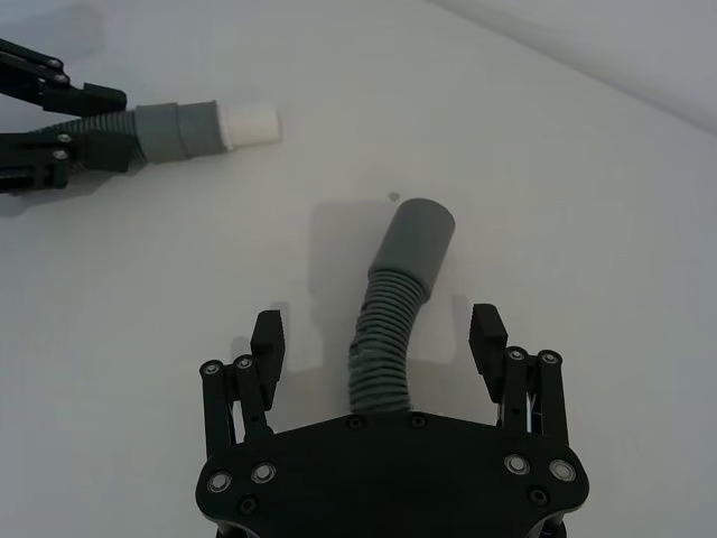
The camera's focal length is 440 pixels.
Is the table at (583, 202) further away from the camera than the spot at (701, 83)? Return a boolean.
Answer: false
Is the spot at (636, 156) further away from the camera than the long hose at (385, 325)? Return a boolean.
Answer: true
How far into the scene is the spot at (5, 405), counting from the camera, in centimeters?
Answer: 15.2
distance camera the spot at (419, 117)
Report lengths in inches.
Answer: 8.6
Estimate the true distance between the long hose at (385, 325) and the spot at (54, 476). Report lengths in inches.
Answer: 4.7
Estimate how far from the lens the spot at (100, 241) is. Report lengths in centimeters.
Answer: 18.2
